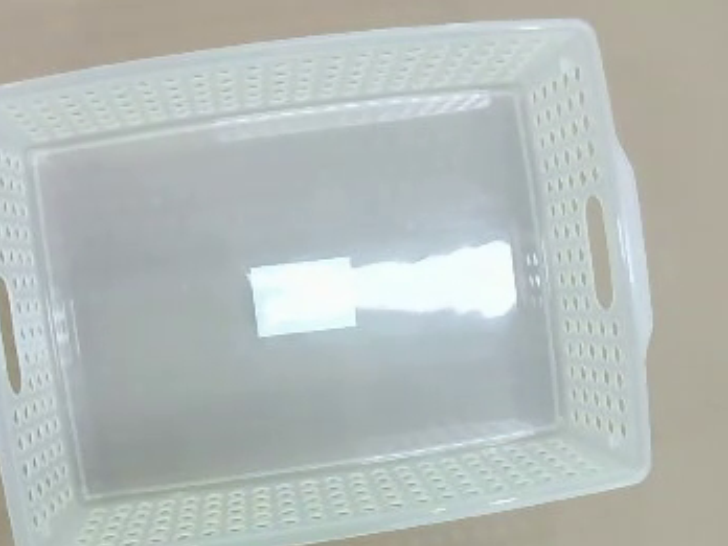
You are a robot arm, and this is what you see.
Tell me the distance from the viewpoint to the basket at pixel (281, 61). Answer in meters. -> 0.325 metres
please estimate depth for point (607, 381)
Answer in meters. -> 0.357 metres
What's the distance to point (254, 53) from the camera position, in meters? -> 0.311 metres
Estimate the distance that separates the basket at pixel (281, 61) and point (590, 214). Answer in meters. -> 0.191 metres
